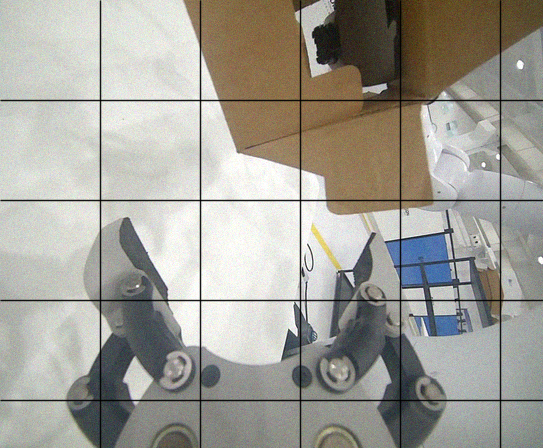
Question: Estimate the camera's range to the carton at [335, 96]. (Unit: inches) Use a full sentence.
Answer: The camera is separated from the carton at [335, 96] by 3.3 in.

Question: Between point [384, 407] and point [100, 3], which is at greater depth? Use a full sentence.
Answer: For point [384, 407] versus point [100, 3], the deeper object is point [100, 3].

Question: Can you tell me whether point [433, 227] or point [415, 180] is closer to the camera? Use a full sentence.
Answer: Between point [433, 227] and point [415, 180], the one closer to the camera is point [415, 180].

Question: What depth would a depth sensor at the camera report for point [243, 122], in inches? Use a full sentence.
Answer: The distance between the lens and point [243, 122] is 3.9 in.

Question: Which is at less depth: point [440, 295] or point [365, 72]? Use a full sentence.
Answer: In the comparison between point [440, 295] and point [365, 72], the closer to the camera is point [365, 72].

